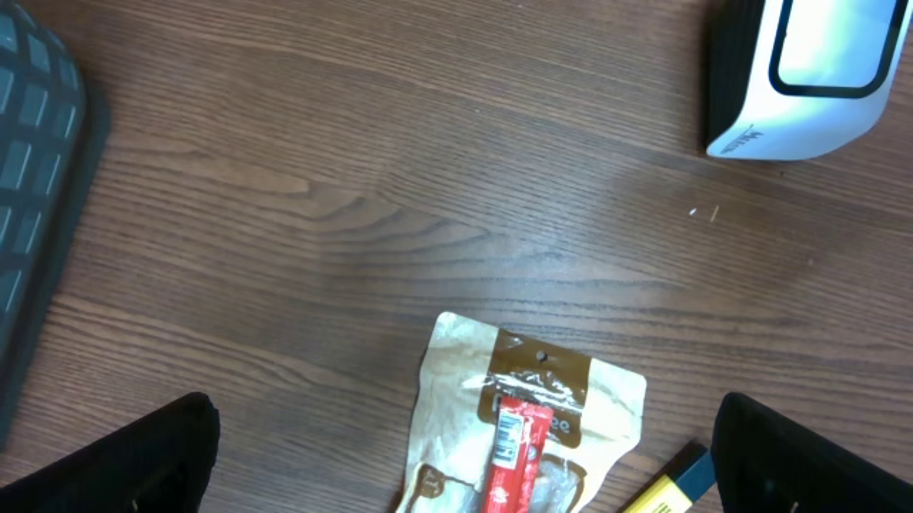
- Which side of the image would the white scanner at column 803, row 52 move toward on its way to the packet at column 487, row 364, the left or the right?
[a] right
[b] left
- [b]
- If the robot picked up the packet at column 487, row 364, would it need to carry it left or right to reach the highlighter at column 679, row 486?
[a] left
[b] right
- [b]
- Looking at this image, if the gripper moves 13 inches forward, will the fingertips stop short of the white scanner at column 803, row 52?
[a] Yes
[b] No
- [b]
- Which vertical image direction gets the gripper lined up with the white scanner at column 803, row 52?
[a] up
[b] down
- [a]
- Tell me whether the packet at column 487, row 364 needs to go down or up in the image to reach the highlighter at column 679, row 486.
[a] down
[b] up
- [a]
